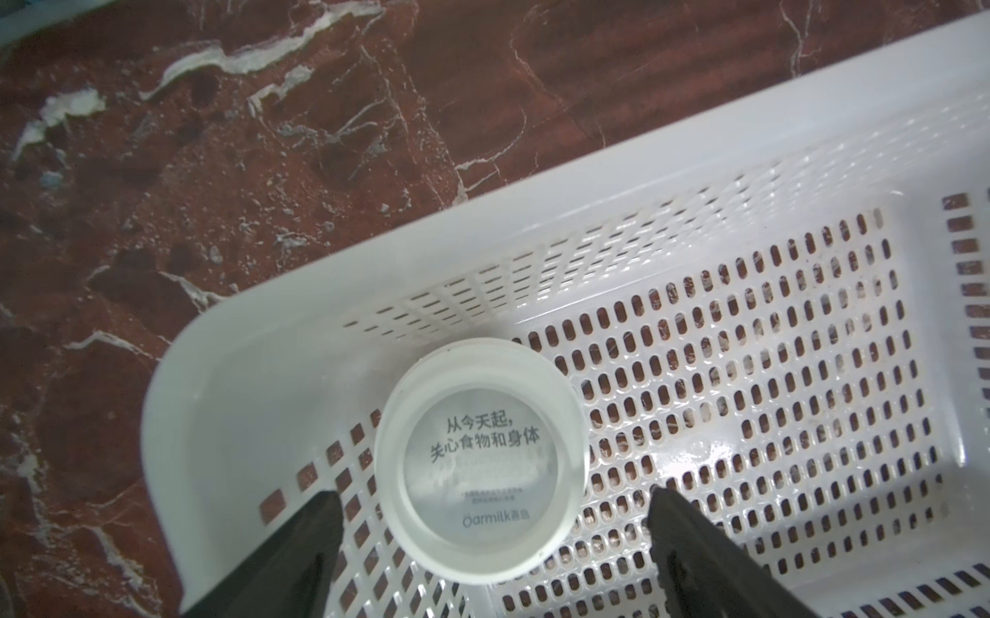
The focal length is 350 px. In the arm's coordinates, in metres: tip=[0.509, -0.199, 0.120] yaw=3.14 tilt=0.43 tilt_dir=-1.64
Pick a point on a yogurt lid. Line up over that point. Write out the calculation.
Yogurt lid: pixel (480, 465)
Spot straight below the gripper: (494, 495)
Gap right in the image ≈ -0.004 m
Gap up in the image ≈ 0.008 m
Image right, in the arm's axes = (cos(yaw), sin(yaw)) = (cos(3.14), sin(3.14)) = (-1.000, 0.002)
Image up, in the arm's axes = (-sin(yaw), cos(yaw)) = (-0.002, -1.000)
Move = gap right × image right + gap up × image up = -0.004 × (-1.000, 0.002) + 0.008 × (-0.002, -1.000) = (0.004, -0.008) m
New position = tip + move = (0.509, -0.199) + (0.004, -0.008) = (0.513, -0.207) m
Length of the move = √(0.004² + (-0.008)²) = 0.009 m
Lined up before the move (within 0.02 m)? 0.009 < 0.02, so yes
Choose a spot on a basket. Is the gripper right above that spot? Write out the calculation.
Basket: pixel (331, 300)
Spot straight below the gripper: (494, 495)
Gap right in the image ≈ -0.040 m
Gap up in the image ≈ 0.053 m
Image right, in the arm's axes = (cos(yaw), sin(yaw)) = (cos(3.14), sin(3.14)) = (-1.000, 0.002)
Image up, in the arm's axes = (-sin(yaw), cos(yaw)) = (-0.002, -1.000)
Move = gap right × image right + gap up × image up = -0.040 × (-1.000, 0.002) + 0.053 × (-0.002, -1.000) = (0.040, -0.053) m
New position = tip + move = (0.509, -0.199) + (0.040, -0.053) = (0.549, -0.252) m
Length of the move = √(0.040² + (-0.053)²) = 0.066 m
Lined up (within 0.02 m)? 0.066 ≥ 0.02, so no
